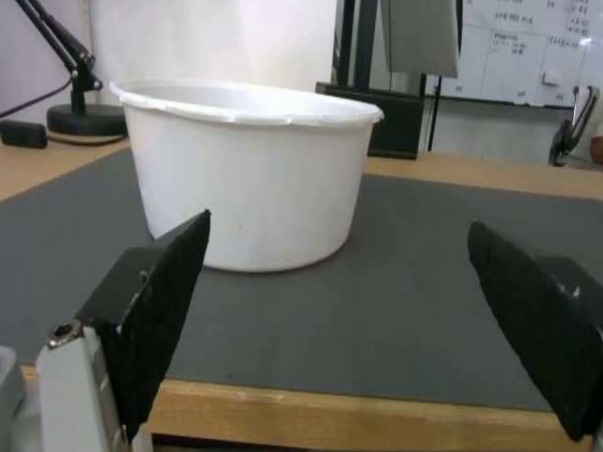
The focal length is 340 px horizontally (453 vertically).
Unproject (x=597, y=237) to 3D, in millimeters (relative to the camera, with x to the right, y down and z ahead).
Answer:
(354, 11, 390)

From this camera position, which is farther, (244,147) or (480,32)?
(480,32)

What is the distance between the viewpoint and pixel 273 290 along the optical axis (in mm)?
255

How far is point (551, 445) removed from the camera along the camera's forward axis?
182 mm

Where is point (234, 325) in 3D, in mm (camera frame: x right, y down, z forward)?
(-43, 48, 220)

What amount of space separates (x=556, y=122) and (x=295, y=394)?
364.8cm

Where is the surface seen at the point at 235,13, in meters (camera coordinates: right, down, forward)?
(-0.143, -0.348, 0.747)

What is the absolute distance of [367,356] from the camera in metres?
0.208

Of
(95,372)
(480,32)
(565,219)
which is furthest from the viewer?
(480,32)

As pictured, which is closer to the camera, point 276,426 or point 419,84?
point 276,426

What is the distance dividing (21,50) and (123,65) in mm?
198

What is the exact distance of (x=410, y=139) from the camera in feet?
2.180

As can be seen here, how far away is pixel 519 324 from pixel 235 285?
194mm

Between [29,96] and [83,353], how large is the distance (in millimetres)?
913

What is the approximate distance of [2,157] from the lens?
17.98 inches

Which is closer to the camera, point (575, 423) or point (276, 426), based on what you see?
point (575, 423)

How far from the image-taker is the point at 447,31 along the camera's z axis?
64.85 inches

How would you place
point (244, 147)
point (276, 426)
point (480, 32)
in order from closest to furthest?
point (276, 426) → point (244, 147) → point (480, 32)

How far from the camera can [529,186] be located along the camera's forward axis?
580mm

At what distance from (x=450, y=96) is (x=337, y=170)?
9.696 feet

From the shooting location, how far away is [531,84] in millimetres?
2792

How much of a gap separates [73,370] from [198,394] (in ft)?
0.405

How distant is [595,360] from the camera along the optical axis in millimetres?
75
